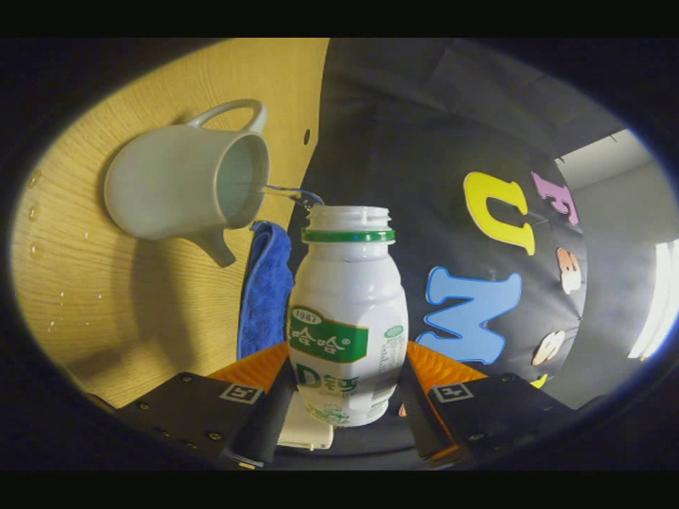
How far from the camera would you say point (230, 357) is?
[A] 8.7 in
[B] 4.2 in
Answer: A
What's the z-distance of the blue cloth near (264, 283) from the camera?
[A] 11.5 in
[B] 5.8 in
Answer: A
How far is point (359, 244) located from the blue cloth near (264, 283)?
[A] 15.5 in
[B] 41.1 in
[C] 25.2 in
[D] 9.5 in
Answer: D
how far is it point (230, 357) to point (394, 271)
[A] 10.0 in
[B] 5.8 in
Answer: A
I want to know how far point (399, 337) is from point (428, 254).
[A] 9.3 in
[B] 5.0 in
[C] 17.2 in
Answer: C
